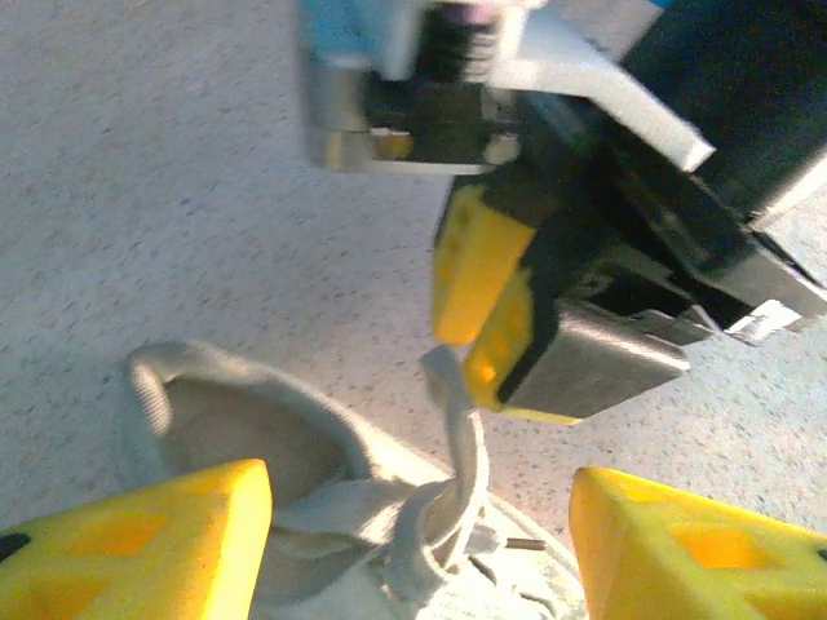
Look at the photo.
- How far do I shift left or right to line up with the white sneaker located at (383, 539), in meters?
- left: 0.011 meters
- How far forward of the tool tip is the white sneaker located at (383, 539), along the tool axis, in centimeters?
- about 3.3 centimeters
